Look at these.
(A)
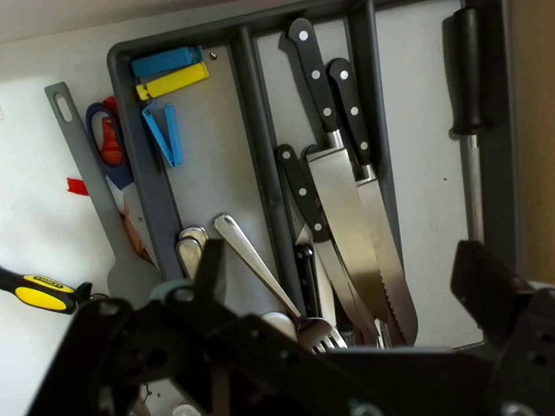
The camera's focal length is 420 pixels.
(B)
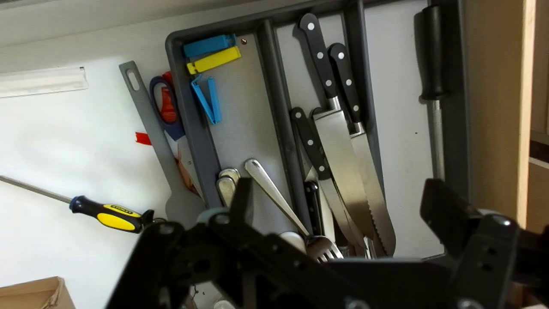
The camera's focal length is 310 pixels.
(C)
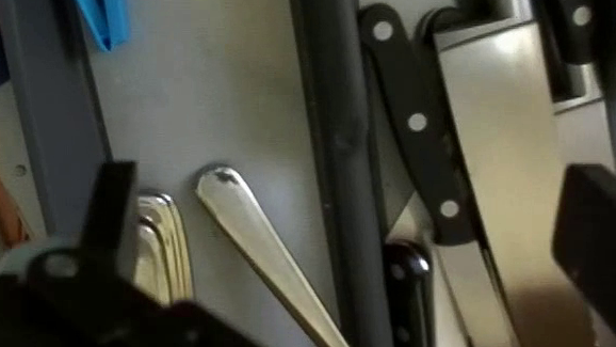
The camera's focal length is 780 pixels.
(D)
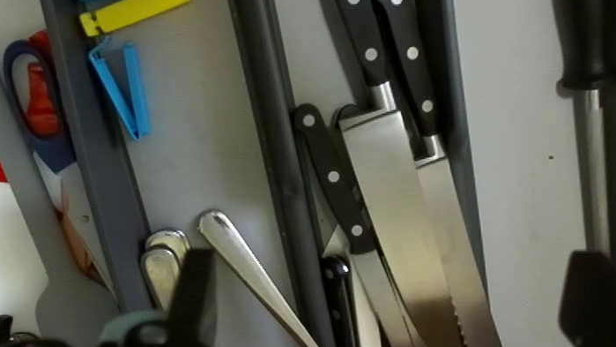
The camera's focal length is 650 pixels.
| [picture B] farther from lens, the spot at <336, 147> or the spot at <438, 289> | The spot at <336, 147> |
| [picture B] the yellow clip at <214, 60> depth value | 37 centimeters |
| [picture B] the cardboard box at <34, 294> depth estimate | 45 centimeters |
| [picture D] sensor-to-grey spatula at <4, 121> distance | 38 centimeters |
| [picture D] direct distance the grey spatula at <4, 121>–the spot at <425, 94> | 26 centimeters |
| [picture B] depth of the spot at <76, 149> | 41 centimeters |
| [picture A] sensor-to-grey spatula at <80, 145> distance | 38 centimeters |
